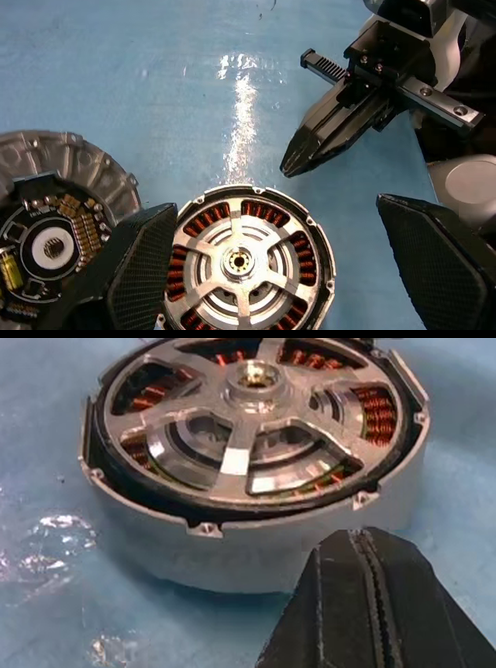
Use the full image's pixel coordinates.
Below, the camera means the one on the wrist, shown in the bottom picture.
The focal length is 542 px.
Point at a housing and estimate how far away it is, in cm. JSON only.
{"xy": [260, 534], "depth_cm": 12.6}
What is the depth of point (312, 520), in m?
0.127
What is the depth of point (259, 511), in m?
0.127
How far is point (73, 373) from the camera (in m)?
0.235
